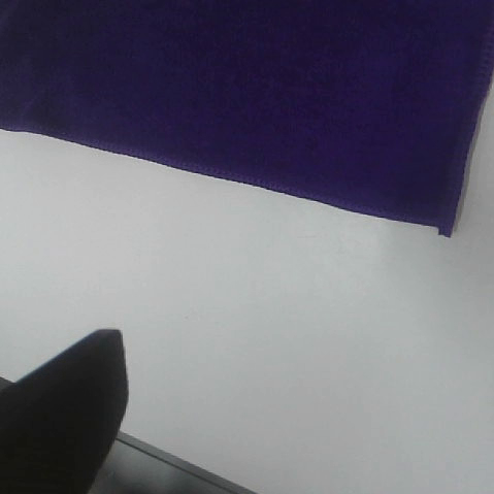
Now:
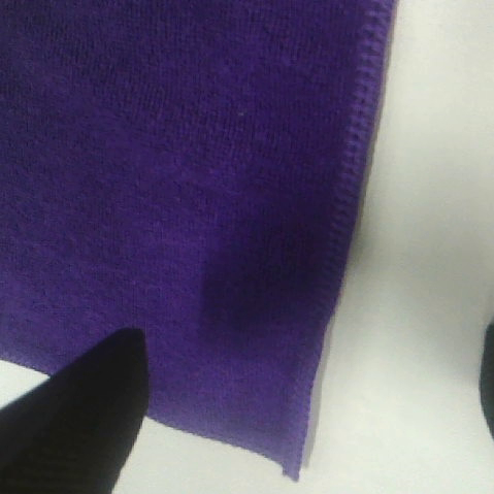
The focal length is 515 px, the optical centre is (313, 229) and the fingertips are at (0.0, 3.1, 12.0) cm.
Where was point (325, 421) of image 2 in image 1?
[473, 189]
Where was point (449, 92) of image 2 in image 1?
out of view
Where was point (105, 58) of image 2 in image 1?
out of view
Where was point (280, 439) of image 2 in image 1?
[439, 205]
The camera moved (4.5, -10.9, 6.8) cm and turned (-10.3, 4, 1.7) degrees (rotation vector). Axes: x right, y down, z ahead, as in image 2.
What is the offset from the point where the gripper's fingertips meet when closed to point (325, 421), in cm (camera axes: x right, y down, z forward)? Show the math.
Same point in image 1: (473, 189)
Lens distortion: small
Without the rotation = (473, 189) rotated by (10.3, -4, -1.7) degrees = (436, 91)
Disparity in y = 91 - 421 = -330 px
Pixels from centre = 91 - 229 = -138 px
Depth = (focal length * move down - pixels from centre * move ahead) / disparity = (515 * (-10.9) - (-138) * 6.8) / (-330) = (-5613.5 - (-938.4)) / (-330) = -4675.1 / (-330) = 14.2 cm
Right of the camera = (x - centre x) * depth / focal length = (325 - 313) * 14.2 / 515 = 0.3 cm
Down from the camera = (y - centre y) * depth / focal length = (421 - 229) * 14.2 / 515 = 5.3 cm
Offset = (right, down, depth) - fingertips = (0.3, 5.3, 14.2) - (0.0, 3.1, 12.0) = (0.3, 2.2, 2.2) cm
Between the fingers? no
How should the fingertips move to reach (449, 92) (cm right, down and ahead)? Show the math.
Same point in image 1: out of view, so can't triangulate
Depth by eye: about 10.4 cm
Right of the camera = (x - centre x) * depth / focal length = (449 - 313) * 10.4 / 515 = 2.7 cm
Down from the camera = (y - centre y) * depth / focal length = (92 - 229) * 10.4 / 515 = -2.8 cm
Offset = (right, down, depth) - fingertips = (2.7, -2.8, 10.4) - (0.0, 3.1, 12.0) = (2.7, -5.9, -1.6) cm
Between the fingers? no
